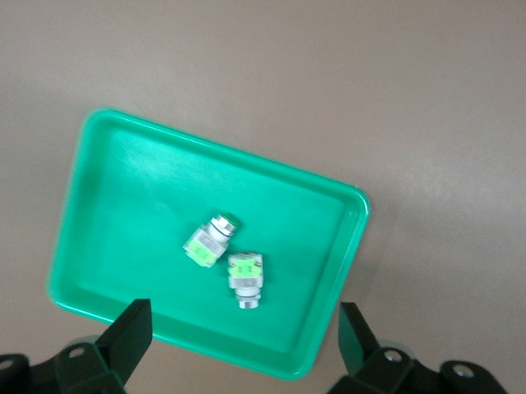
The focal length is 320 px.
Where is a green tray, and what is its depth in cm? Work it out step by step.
Position in the image: (150, 182)
Opposite edges: (67, 203), (341, 290)
Apparent span = sqrt((341 - 67)^2 + (290 - 203)^2) = 287 px
Real span: about 33.6 cm
Distance from the camera = focal length * real span / apparent span = 320 * 33.6 / 287 = 37.5 cm
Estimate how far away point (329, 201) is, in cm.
38.2
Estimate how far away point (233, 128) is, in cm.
37.3
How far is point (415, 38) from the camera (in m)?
0.354
